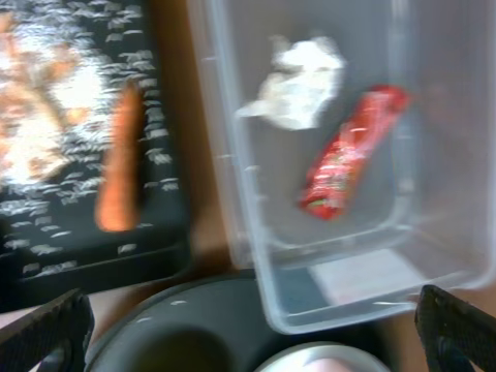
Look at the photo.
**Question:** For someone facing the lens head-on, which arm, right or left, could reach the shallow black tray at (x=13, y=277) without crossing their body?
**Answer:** right

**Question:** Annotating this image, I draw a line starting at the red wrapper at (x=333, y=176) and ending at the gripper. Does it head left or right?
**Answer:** left

